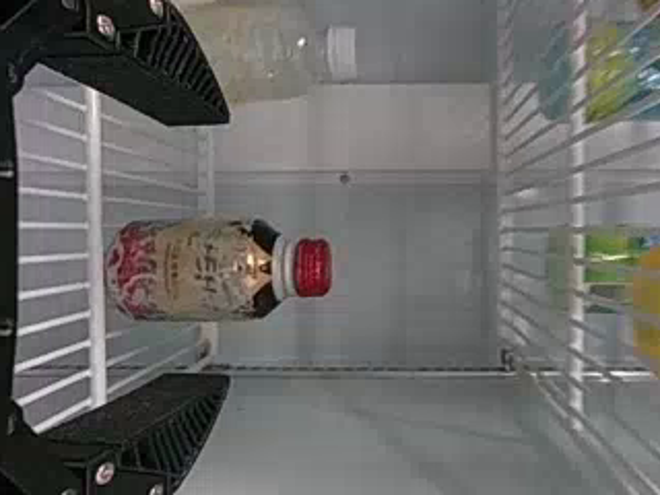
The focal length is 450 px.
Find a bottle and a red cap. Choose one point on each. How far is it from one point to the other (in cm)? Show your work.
Bottle: pixel (194, 271), depth ≈ 25.9 cm
Red cap: pixel (314, 250), depth ≈ 27.6 cm
Difference in the image plane ≈ 6.8 cm
Depth difference = 27.6 − 25.9 = 1.7 cm
Straight-line distance = √(difference in the image plane² + depth difference²) = √(6.8² + 1.7²) = 7.0 cm
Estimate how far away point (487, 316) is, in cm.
44.0
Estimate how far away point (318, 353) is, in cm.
43.9
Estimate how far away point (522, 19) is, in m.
0.378
